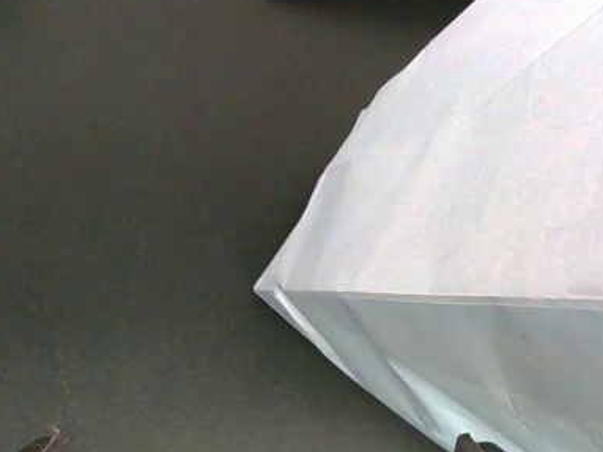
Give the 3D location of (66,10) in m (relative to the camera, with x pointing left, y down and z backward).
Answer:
(0.119, -0.109, -0.311)

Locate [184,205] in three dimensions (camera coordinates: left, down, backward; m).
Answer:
(0.057, -0.010, -0.300)

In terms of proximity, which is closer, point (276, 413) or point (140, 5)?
point (276, 413)

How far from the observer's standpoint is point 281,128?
0.337 m

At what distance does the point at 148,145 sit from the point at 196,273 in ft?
0.224

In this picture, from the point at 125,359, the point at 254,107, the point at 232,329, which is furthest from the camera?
the point at 254,107

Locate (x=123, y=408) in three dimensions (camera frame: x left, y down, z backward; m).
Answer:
(0.076, 0.078, -0.256)

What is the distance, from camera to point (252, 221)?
311mm

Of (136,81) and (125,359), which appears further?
(136,81)

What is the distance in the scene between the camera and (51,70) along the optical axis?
0.297 metres

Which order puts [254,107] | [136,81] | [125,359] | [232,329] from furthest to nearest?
1. [254,107]
2. [136,81]
3. [232,329]
4. [125,359]

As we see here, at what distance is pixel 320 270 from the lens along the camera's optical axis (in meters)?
0.191

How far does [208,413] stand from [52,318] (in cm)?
8.0

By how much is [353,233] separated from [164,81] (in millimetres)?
183

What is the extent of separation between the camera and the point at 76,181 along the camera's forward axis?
0.282 m

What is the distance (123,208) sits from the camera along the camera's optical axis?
287 mm

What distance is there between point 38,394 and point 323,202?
141 millimetres

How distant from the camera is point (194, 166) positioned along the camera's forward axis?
12.17 inches

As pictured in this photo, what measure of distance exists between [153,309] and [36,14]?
0.159 m

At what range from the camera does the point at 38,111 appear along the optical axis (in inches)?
11.29

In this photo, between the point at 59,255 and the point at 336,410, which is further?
the point at 336,410

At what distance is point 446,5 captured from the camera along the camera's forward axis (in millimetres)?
422

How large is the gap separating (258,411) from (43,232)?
0.415 feet
